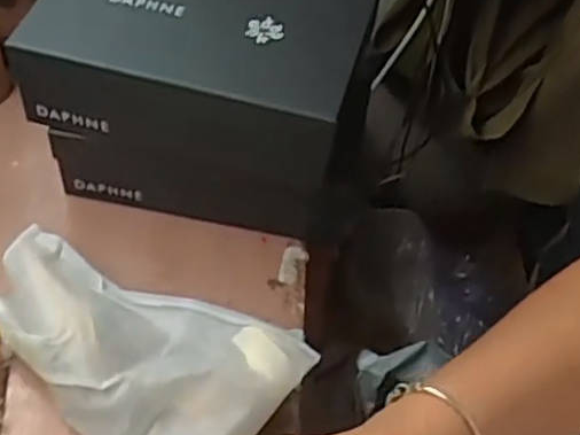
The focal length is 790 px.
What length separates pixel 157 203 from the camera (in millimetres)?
809

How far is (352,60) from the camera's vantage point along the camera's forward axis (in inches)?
29.23

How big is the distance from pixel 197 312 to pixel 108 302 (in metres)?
0.08

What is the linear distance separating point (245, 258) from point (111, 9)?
0.28m

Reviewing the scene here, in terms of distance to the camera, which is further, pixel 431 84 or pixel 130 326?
pixel 431 84

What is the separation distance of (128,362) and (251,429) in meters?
0.12

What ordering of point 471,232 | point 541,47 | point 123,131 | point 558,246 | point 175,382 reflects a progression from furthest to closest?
point 471,232 → point 558,246 → point 541,47 → point 123,131 → point 175,382

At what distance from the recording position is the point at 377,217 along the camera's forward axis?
116.0cm

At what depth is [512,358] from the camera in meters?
0.41

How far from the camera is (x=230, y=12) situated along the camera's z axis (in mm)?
717

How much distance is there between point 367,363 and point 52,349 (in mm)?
389

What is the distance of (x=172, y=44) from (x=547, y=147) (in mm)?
471

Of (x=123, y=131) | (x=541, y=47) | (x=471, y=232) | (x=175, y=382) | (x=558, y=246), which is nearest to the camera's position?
(x=175, y=382)

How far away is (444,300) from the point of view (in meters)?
1.12

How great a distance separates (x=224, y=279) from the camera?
80.7 centimetres

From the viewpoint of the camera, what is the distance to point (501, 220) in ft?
4.19

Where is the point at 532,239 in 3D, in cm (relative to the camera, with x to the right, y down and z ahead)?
(32.6, 3.1, 109.2)

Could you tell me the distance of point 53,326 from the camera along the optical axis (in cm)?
62.6

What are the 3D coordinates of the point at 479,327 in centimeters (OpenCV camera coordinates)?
(25.8, 15.1, 108.8)

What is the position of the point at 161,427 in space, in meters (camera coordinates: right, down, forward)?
(-0.105, 0.171, 0.625)

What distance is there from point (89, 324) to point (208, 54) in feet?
0.89

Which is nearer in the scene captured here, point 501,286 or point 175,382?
point 175,382
